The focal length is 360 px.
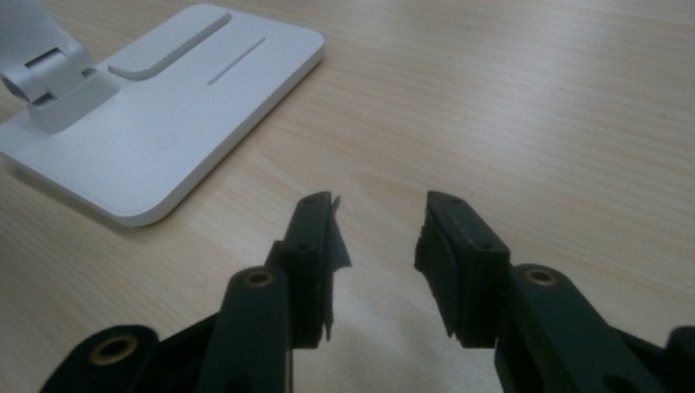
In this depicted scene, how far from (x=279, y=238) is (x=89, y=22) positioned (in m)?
0.30

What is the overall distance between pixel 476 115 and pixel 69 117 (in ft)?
0.73

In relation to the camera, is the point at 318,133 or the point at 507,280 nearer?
the point at 507,280

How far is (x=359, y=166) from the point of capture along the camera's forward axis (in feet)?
0.60

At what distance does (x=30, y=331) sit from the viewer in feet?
0.47

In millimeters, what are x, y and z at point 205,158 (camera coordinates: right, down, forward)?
(-69, -19, 175)

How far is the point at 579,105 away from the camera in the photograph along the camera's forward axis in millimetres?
198

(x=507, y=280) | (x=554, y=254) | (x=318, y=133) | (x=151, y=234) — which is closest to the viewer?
(x=507, y=280)

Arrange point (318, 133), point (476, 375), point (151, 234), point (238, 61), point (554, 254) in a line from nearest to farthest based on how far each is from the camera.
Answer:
point (476, 375) → point (554, 254) → point (151, 234) → point (318, 133) → point (238, 61)

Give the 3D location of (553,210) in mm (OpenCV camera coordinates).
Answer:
(92, 6, 157)

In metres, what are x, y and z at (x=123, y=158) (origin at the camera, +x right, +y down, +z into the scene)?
(-0.112, -0.019, 0.179)

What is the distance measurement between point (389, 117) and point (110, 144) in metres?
0.15

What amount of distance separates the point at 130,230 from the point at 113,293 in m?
0.03

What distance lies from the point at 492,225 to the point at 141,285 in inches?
6.01

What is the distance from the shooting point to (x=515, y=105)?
0.20 meters

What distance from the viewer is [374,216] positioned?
0.16m

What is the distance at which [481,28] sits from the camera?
0.26m

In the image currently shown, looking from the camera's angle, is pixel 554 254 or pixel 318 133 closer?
pixel 554 254

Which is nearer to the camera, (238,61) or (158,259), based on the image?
(158,259)

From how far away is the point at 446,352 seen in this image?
12.6cm

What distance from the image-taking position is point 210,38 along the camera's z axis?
241mm

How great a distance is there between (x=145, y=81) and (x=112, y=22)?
14.8 centimetres

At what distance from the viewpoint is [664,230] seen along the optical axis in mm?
147
